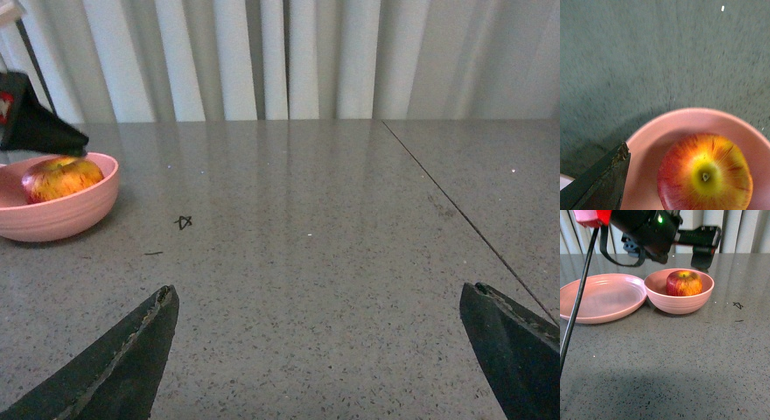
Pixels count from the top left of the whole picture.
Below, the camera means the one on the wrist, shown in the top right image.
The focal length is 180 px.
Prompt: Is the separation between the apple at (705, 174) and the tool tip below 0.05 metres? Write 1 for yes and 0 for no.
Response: 1

